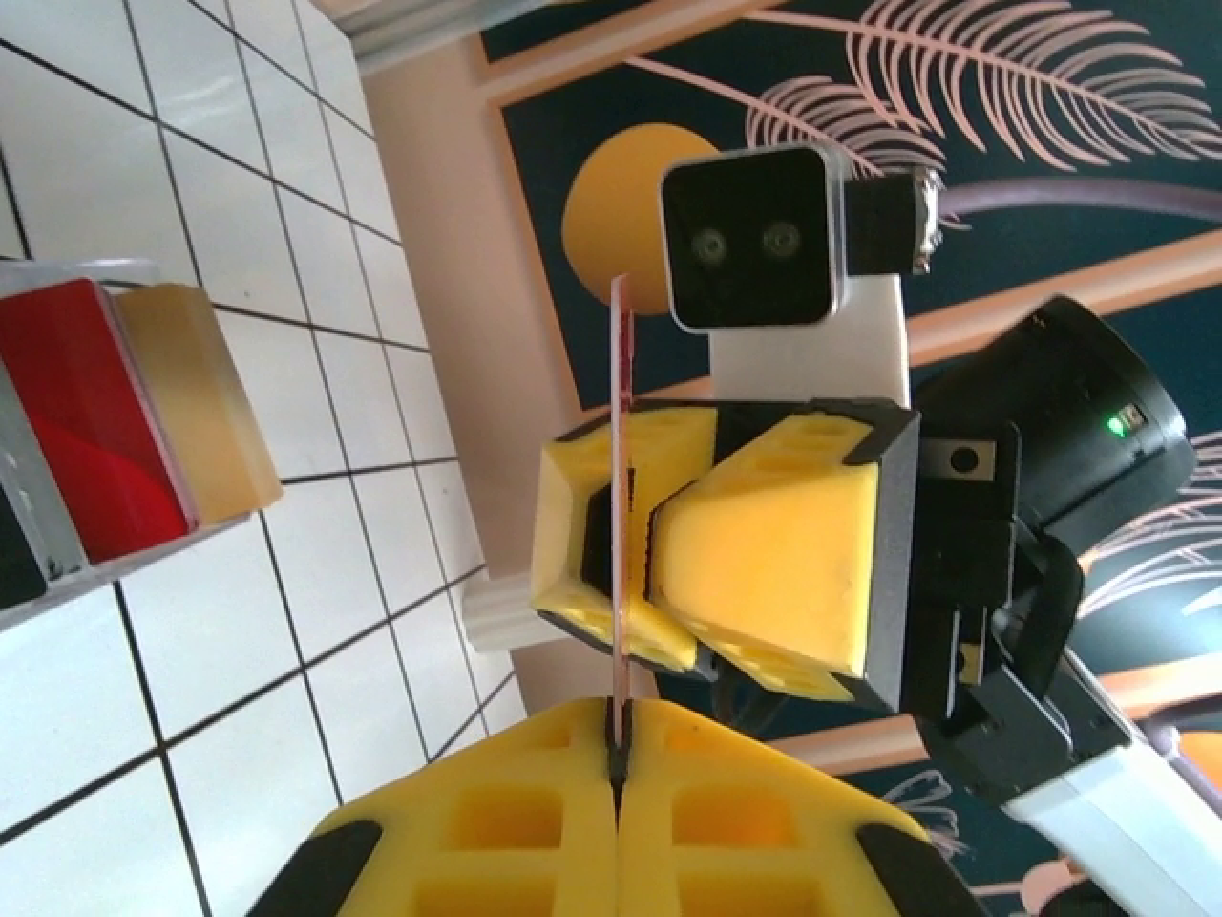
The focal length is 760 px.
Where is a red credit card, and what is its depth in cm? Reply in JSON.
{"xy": [65, 358], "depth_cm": 23.6}
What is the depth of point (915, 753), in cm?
64.1
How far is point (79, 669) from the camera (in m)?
0.28
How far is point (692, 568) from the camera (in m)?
0.11
